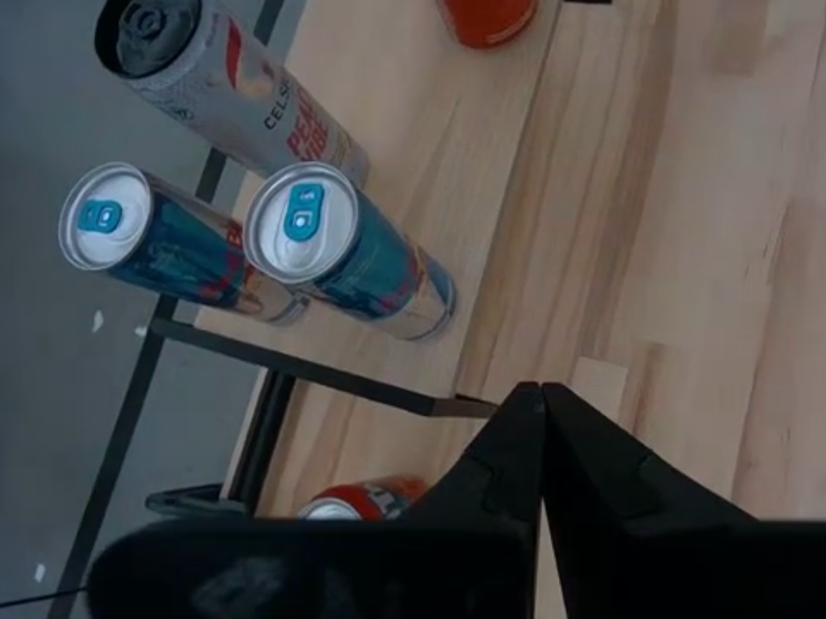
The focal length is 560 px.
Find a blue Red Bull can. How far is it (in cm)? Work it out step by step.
Position in the image: (327, 246)
Endpoints: (324, 301), (380, 212)
Span in pixels = √((380 − 324)² + (301 − 212)²) = 105 px
Actual span ≈ 4.4 cm
Depth = focal length × actual span / span in pixels = 560 × 4.4 / 105 = 23.5 cm
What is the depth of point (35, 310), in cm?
174.9
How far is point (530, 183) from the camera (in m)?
0.50
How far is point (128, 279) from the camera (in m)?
0.26
